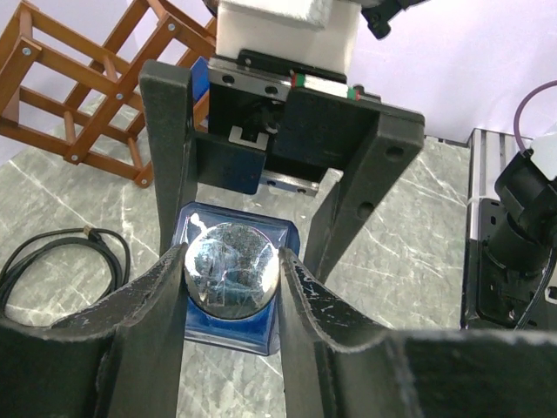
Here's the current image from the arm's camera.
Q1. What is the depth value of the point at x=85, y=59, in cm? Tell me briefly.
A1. The point at x=85, y=59 lies at roughly 67 centimeters from the camera.

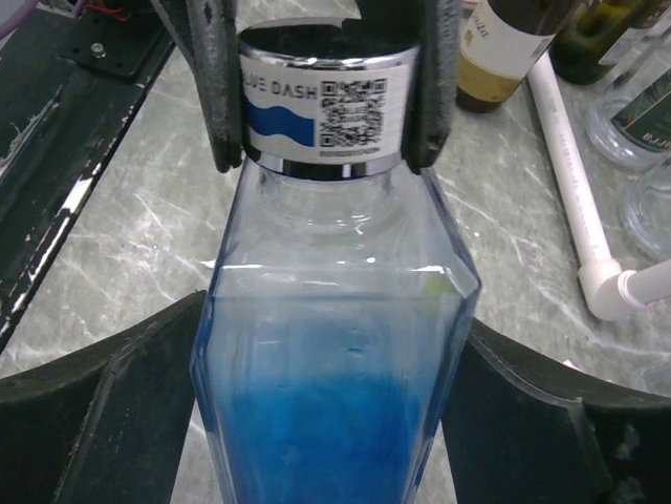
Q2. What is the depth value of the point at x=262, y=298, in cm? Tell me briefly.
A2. The point at x=262, y=298 lies at roughly 8 centimeters from the camera.

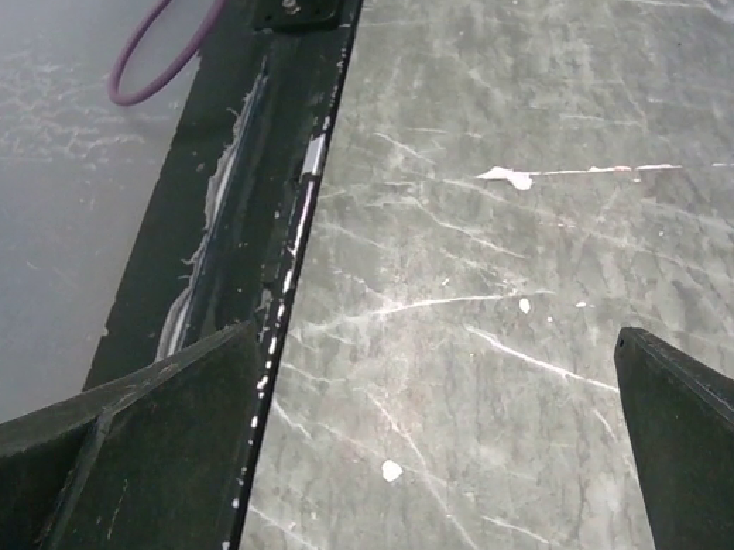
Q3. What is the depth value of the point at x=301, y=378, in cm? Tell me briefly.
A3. The point at x=301, y=378 lies at roughly 34 centimeters from the camera.

